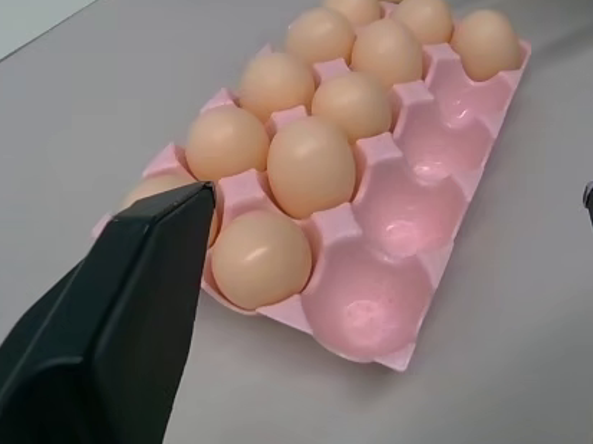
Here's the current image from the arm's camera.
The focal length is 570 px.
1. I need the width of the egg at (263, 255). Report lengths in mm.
37
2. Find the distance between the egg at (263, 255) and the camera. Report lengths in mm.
202
